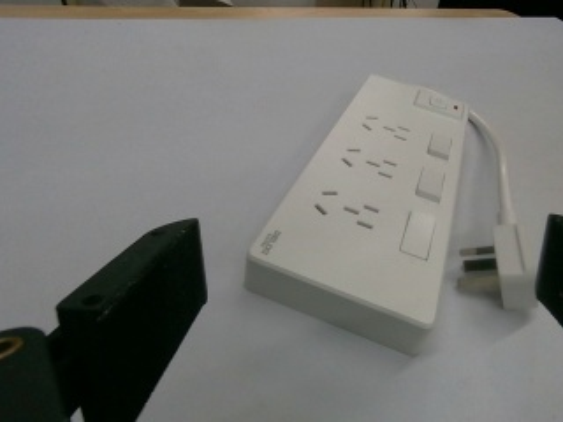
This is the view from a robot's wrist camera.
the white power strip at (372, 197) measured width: 3.3 inches.
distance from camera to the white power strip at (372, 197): 8.1 inches.
